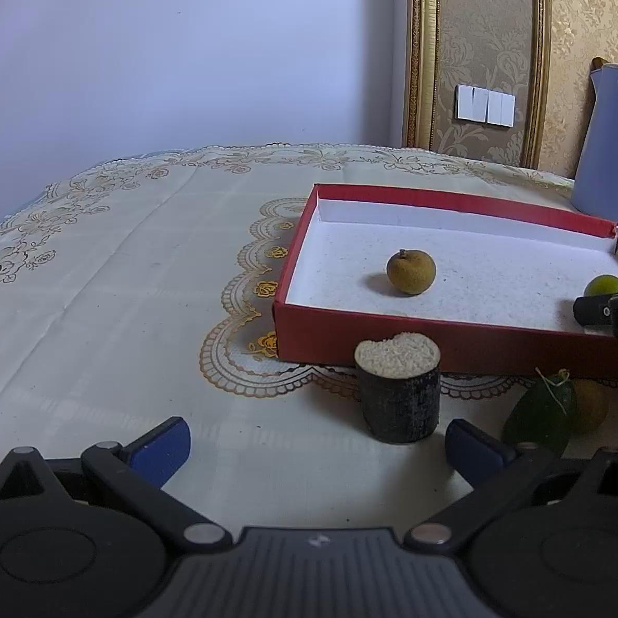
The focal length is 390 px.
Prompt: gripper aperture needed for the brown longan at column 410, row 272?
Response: The brown longan at column 410, row 272: about 3.1 centimeters.

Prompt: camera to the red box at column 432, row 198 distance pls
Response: Approximately 30.7 centimeters.

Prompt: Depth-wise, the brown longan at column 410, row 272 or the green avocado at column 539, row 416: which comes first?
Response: The green avocado is closest.

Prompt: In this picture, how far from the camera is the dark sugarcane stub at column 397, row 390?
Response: That's 13.8 centimeters.

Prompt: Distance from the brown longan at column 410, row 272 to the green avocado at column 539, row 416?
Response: It's about 11.7 centimeters.

